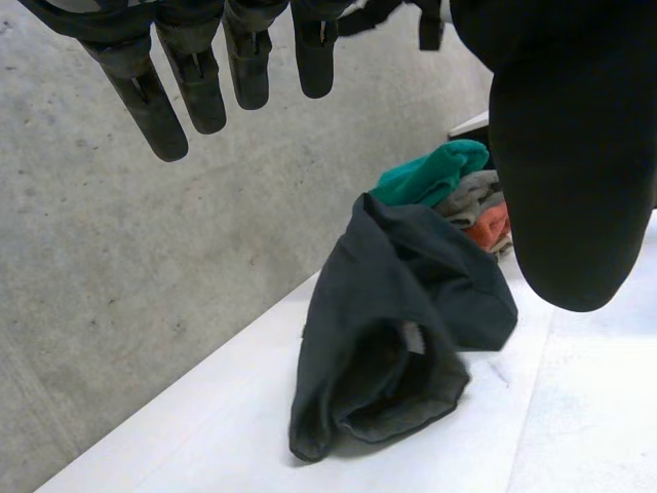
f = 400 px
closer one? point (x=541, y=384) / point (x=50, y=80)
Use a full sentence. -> Comparing point (x=541, y=384) and point (x=50, y=80), the smaller distance from the camera belongs to point (x=541, y=384).
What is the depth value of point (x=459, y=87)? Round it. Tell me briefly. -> Point (x=459, y=87) is at a depth of 191 centimeters.
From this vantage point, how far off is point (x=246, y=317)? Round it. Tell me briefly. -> The depth at point (x=246, y=317) is 80 centimeters.
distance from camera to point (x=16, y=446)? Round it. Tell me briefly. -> In camera coordinates, point (x=16, y=446) has a depth of 50 centimeters.
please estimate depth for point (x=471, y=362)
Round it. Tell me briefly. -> The range from the camera to point (x=471, y=362) is 43 centimeters.
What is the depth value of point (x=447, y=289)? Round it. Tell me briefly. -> The depth at point (x=447, y=289) is 47 centimeters.
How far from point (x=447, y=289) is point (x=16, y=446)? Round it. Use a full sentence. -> The direct distance between point (x=16, y=446) and point (x=447, y=289) works out to 57 centimeters.
